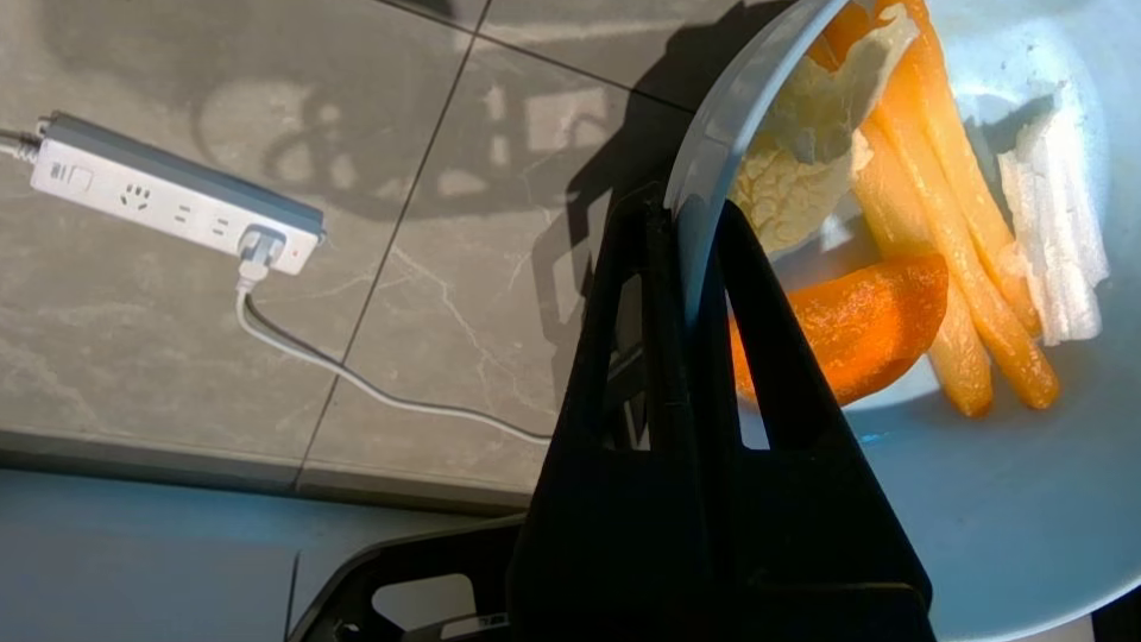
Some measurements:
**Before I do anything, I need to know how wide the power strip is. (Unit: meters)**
Approx. 0.062 m.

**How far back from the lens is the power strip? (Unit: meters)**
Approx. 0.588 m.

